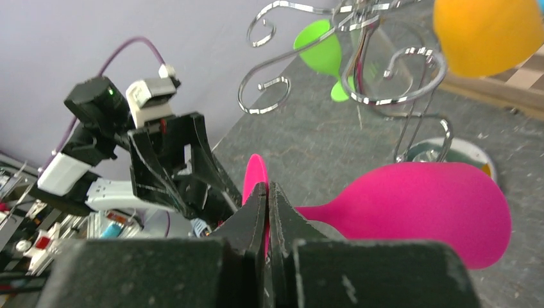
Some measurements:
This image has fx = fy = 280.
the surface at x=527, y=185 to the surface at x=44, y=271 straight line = 170.1 centimeters
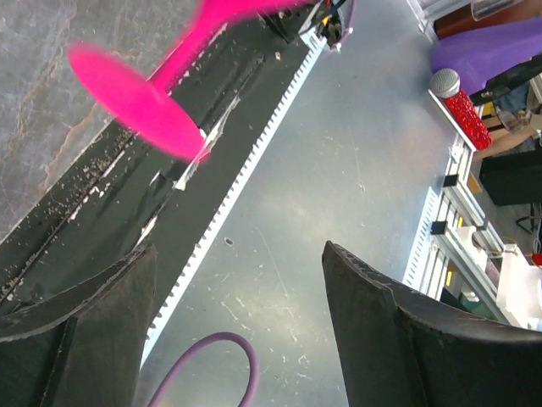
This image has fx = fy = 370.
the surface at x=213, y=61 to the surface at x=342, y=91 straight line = 22.8 centimeters
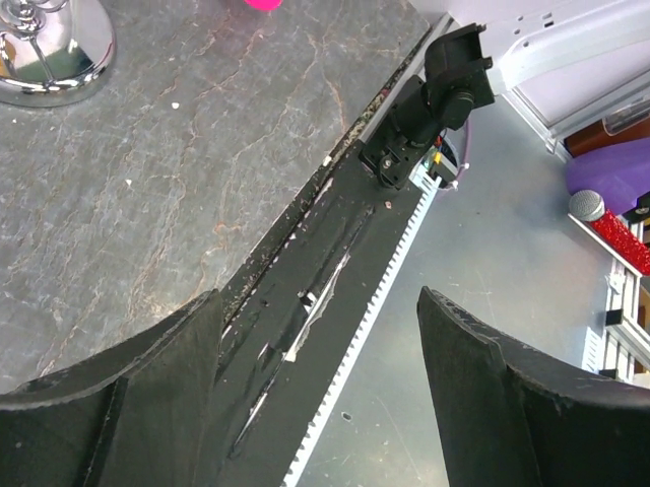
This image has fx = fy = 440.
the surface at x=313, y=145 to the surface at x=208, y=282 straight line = 20.9 centimeters
